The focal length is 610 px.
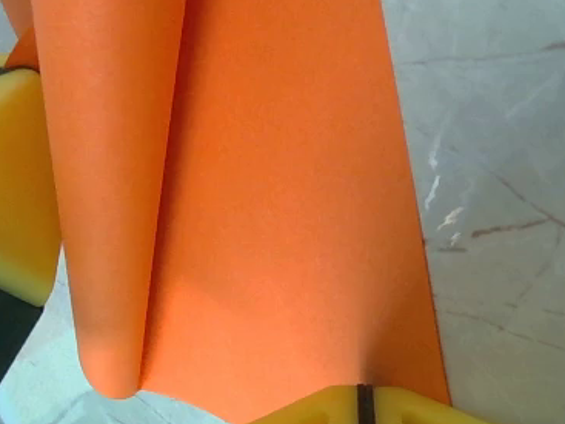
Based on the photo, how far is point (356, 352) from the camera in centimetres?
9.1

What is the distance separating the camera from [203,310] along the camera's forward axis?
120mm

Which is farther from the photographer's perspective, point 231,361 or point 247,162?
point 231,361

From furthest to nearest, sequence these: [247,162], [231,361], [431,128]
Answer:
[231,361]
[247,162]
[431,128]

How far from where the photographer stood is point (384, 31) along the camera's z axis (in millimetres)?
64

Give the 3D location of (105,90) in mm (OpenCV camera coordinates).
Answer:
(-23, -16, 84)

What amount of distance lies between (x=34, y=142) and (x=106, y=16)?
0.154 ft

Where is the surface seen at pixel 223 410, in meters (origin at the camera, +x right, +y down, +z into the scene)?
(-0.012, 0.043, 0.135)

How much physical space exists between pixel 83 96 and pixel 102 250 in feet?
0.106

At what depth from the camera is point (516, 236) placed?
0.062 meters

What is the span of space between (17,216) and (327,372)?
6.0 cm

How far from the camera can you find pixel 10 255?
109 millimetres

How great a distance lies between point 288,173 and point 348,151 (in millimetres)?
13

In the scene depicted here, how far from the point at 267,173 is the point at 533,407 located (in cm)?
4.7

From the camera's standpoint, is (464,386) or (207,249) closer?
(464,386)

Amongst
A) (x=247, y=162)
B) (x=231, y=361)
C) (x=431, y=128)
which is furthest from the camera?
(x=231, y=361)

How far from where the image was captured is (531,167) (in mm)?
57

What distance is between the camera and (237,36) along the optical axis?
3.15 inches

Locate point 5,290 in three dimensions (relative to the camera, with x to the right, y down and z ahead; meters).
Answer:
(-0.047, 0.013, 0.111)

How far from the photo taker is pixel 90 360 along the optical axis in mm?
137

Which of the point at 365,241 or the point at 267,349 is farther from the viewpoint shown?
the point at 267,349

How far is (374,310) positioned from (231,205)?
2.9 cm

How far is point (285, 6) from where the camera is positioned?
7.2 centimetres
